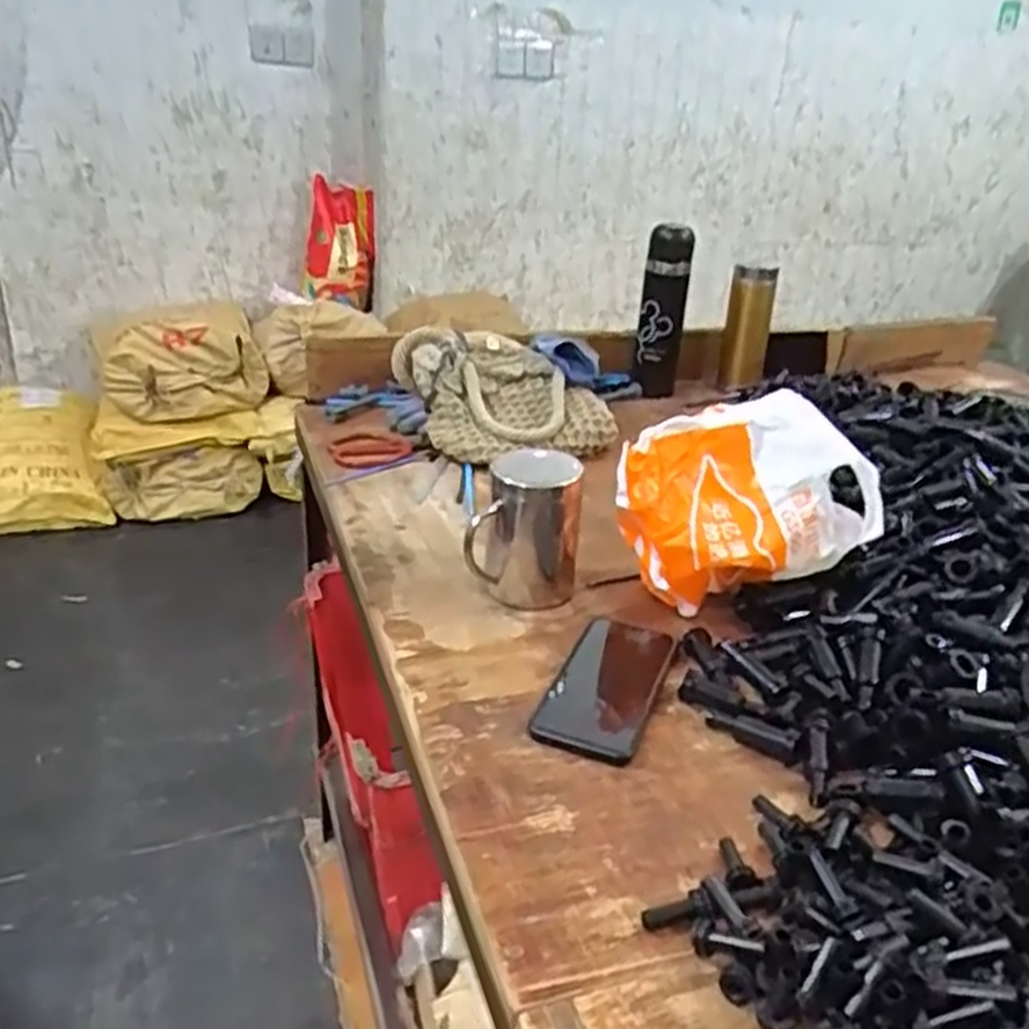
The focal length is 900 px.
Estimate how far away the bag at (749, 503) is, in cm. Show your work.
Edge pixels: (623, 538), (863, 454)
Actual size ≈ 21.3 cm
Size in pixels = √((863 − 623)² + (538 − 454)²) = 254 px
Depth = focal length × actual size / size in pixels = 900 × 21.3 / 254 = 75.5 cm
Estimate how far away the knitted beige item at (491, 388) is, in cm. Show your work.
Edge pixels: (424, 426), (617, 426)
Actual size ≈ 23.6 cm
Size in pixels = 617 − 424 = 193 px
Depth = focal length × actual size / size in pixels = 900 × 23.6 / 193 = 110.1 cm
